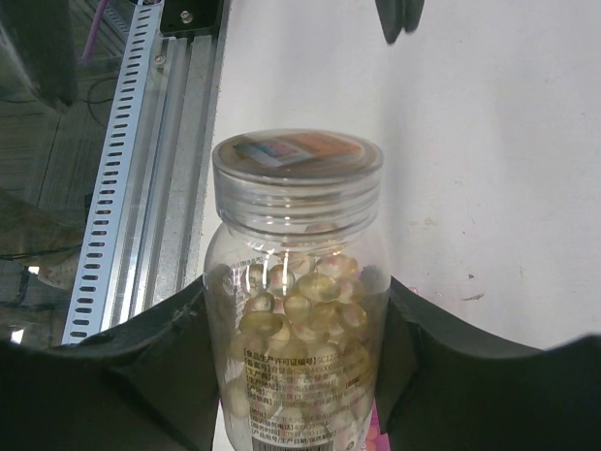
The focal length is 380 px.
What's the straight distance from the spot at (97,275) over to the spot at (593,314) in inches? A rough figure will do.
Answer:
16 inches
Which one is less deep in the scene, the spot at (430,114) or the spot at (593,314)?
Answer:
the spot at (593,314)
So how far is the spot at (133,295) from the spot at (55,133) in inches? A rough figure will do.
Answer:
57 inches
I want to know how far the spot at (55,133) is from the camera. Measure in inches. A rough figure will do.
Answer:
58 inches
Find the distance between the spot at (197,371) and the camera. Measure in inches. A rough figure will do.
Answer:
4 inches
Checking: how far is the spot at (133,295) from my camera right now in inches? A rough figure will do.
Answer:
14 inches
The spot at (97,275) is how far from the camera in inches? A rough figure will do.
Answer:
14 inches
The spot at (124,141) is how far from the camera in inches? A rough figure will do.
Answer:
16 inches
